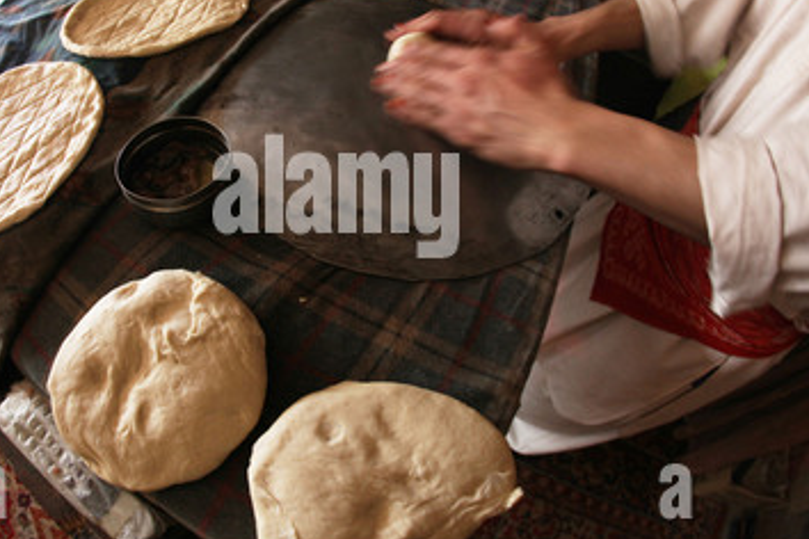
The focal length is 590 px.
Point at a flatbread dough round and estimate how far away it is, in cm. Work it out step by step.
Location: (378, 469)
Edges: (247, 473), (513, 462)
Span in the image = sqrt((513 - 247)^2 + (473 - 462)^2) = 266 px
Real span: about 22.4 cm
Depth = focal length * real span / span in the image = 590 * 22.4 / 266 = 49.7 cm
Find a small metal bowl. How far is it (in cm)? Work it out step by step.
Location: (172, 170)
Edges: (142, 213), (206, 122)
Span in the image = sqrt((206 - 142)^2 + (213 - 122)^2) = 111 px
Real span: about 12.5 cm
Depth = focal length * real span / span in the image = 590 * 12.5 / 111 = 66.4 cm
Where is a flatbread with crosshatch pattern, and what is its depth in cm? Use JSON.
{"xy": [1, 154], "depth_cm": 72.2}
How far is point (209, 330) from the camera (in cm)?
55.6
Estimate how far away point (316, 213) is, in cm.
66.5
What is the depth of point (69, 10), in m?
0.875
